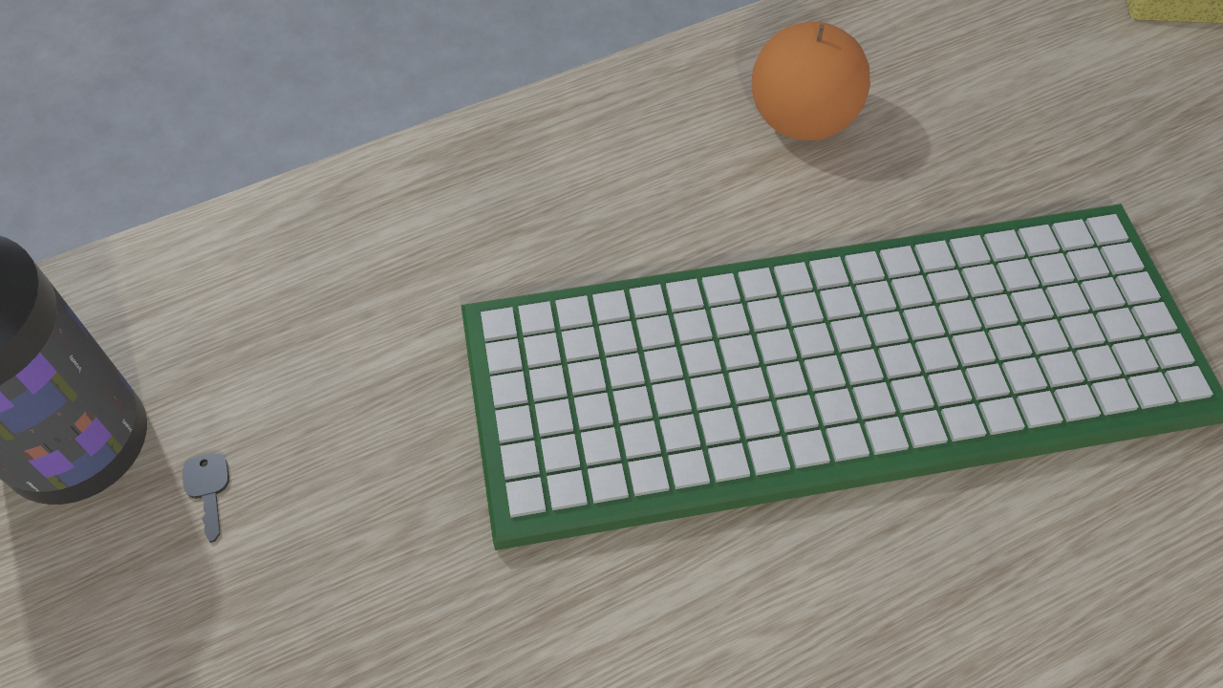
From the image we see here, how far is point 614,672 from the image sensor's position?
47.1 centimetres

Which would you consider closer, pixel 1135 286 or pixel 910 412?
pixel 910 412

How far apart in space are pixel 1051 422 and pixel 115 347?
1.524 feet

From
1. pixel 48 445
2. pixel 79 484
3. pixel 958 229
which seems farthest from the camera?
pixel 958 229

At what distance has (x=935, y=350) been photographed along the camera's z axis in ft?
1.76

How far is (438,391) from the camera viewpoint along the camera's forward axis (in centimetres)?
54.4

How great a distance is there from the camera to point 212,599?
488 millimetres

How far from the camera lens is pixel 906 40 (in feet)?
2.20

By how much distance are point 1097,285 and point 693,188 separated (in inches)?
8.53

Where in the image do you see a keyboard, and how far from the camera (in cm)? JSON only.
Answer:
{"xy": [826, 373], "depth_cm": 52.9}

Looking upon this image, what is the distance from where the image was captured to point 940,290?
0.55 m

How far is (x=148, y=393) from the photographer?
0.54m

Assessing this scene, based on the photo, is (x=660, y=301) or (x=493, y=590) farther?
(x=660, y=301)

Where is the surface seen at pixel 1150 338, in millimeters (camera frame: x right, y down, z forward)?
(266, -3, 539)

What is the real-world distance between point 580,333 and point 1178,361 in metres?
0.29

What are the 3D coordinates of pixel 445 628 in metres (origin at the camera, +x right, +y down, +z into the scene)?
(-0.073, 0.125, 0.481)

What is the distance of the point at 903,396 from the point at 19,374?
385 mm

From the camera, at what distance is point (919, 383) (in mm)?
526
